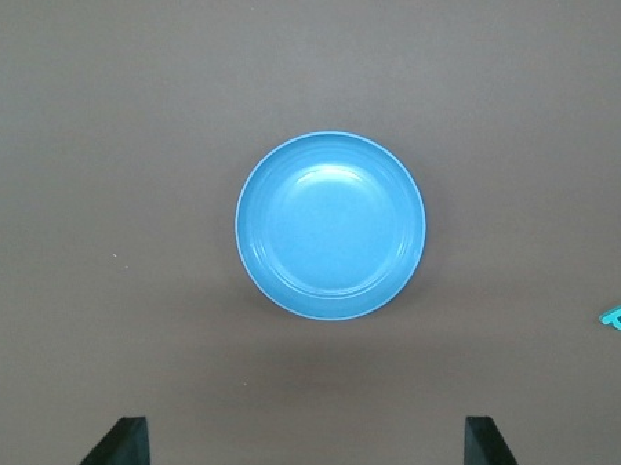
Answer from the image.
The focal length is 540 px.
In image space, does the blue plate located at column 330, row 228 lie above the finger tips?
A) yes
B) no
A)
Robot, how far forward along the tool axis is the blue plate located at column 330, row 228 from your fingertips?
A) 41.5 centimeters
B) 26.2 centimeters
A)
